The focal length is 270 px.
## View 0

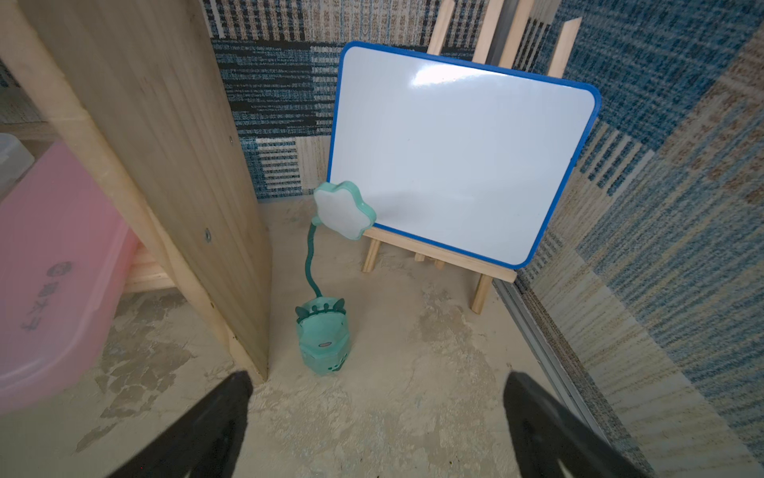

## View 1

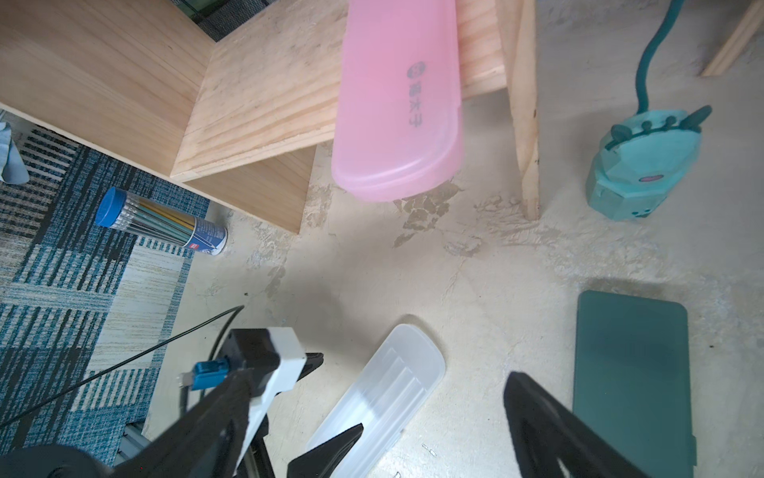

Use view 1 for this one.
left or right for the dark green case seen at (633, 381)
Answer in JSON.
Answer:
{"result": "right"}
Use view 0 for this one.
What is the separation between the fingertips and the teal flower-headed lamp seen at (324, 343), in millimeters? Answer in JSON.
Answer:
{"result_mm": 211}
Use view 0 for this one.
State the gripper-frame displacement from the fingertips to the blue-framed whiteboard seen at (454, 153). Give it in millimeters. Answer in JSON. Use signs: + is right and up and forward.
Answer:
{"right_mm": 94, "up_mm": 25, "forward_mm": 283}
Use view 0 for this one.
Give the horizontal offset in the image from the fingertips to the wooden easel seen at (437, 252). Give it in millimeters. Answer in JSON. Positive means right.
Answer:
{"right_mm": 83}
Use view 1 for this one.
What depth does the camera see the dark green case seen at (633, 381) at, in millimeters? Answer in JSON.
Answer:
{"result_mm": 220}
